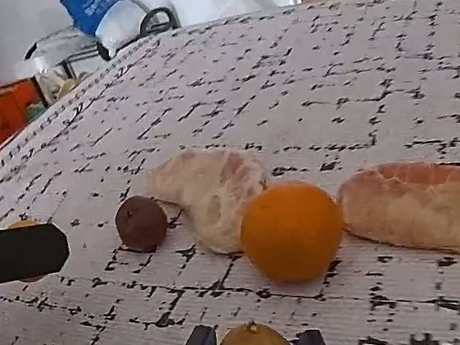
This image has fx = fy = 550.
Q: Measuring each object's horizontal distance from the right edge of the image, which is farther, the brown fruit at (142, 224) or the small orange fruit at (291, 230)?
A: the brown fruit
Q: Interpolating halfway from the brown fruit at (142, 224) toward the small orange fruit at (291, 230), is the new point to the left or right of where you started?
A: right
